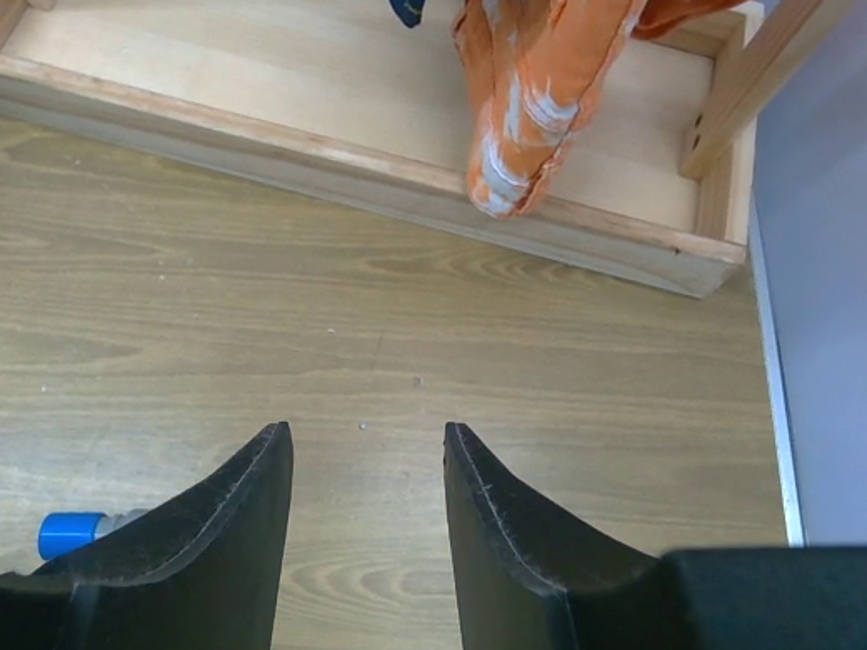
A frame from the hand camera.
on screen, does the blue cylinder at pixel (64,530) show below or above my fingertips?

Below

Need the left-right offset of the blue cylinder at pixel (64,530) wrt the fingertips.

Left: 17.7 centimeters

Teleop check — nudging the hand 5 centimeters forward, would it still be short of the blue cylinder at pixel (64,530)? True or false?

True

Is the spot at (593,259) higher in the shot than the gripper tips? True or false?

True

